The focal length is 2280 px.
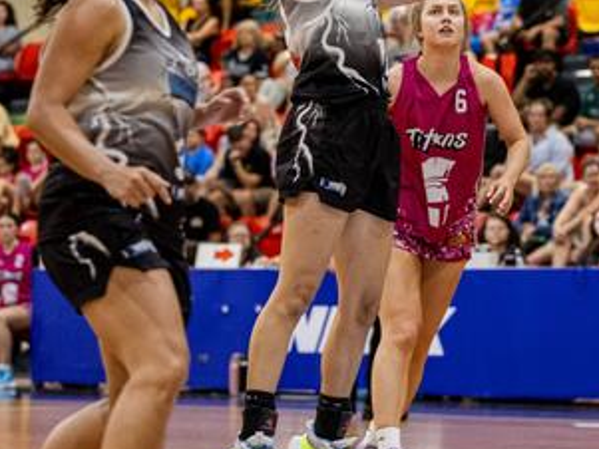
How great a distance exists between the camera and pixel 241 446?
7921 mm

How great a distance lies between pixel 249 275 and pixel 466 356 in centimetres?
187

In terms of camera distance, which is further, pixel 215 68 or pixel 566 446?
pixel 215 68

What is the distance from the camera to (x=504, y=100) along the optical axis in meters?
8.87

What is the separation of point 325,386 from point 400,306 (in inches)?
24.4

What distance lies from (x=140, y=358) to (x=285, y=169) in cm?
276

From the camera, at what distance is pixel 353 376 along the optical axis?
319 inches

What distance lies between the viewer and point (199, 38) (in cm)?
2358

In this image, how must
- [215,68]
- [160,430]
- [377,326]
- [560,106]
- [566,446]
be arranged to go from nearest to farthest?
[160,430]
[566,446]
[377,326]
[560,106]
[215,68]

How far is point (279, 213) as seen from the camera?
1764cm

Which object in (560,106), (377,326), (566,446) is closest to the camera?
(566,446)

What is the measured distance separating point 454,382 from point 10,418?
3.88 m

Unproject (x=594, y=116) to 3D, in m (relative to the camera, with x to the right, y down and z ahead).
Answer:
(2.50, -0.92, 19.45)

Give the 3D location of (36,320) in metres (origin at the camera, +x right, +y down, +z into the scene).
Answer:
(-2.16, 0.79, 18.74)

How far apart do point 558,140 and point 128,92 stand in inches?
514

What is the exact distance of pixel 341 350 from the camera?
8.04 meters

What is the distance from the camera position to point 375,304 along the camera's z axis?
7991 millimetres

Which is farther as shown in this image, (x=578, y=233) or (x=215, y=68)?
(x=215, y=68)

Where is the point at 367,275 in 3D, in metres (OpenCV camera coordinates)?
(0.23, 0.18, 7.91)

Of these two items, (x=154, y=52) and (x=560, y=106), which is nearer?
(x=154, y=52)

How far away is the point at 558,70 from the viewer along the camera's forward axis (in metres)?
20.3

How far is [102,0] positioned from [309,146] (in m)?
2.60

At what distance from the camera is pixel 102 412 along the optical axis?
5.32m
